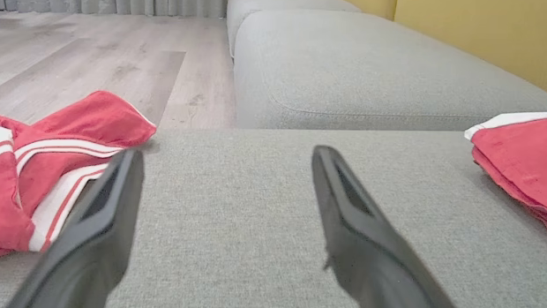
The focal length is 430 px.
<question>Tell me if the surface at (239, 158) is farther away than the surface at (47, 70).</question>
<answer>Nope</answer>
<question>From where this photo was taken, how far away is the surface at (6, 216)? Round it. Tell me briefly.</question>
<answer>Its depth is about 25 cm.</answer>
<question>which one closer to camera, the surface at (371, 123) or the surface at (245, 118)? Tell me briefly.</question>
<answer>The surface at (371, 123), by the look of it.</answer>
<question>farther from camera: the surface at (504, 116) than the surface at (411, 11)?</question>
<answer>Nope</answer>
